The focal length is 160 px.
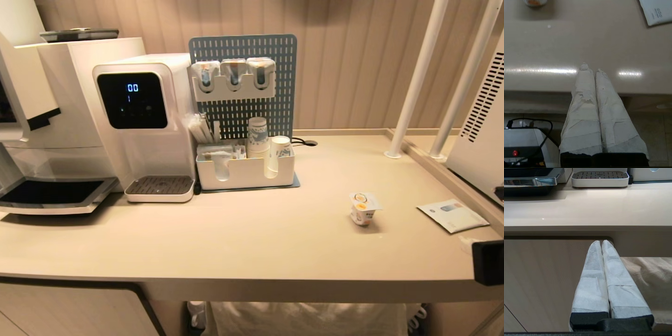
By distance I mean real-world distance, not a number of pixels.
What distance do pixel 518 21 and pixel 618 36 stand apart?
16.2 cm

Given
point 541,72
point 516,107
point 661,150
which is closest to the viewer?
point 541,72

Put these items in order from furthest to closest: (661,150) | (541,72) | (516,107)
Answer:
(661,150), (516,107), (541,72)

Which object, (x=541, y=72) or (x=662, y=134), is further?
(x=662, y=134)

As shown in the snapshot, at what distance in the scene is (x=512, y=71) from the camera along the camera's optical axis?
0.232 m

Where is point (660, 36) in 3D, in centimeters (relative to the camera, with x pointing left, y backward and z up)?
(-11.8, -27.0, 7.8)

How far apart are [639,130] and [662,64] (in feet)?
3.249

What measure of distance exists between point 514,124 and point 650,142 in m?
0.949

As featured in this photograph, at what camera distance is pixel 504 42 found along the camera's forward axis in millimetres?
242

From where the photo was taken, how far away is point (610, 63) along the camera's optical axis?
25.0 cm

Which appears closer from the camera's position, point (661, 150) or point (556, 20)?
point (556, 20)

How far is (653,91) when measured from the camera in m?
0.247

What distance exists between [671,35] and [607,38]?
10.7cm

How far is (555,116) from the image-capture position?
1.079m

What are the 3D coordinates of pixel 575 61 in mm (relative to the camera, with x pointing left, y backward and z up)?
(19, -246, 35)

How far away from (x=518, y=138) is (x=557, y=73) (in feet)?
2.445

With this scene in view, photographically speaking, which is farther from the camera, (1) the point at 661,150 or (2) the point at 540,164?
(1) the point at 661,150

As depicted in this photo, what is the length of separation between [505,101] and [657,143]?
1.031m

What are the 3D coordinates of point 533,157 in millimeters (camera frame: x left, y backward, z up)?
(284, -819, -384)

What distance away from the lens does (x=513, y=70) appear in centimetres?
23.3

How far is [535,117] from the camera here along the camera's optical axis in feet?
3.466

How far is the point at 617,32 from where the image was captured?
264 millimetres

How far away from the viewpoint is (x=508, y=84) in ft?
0.745
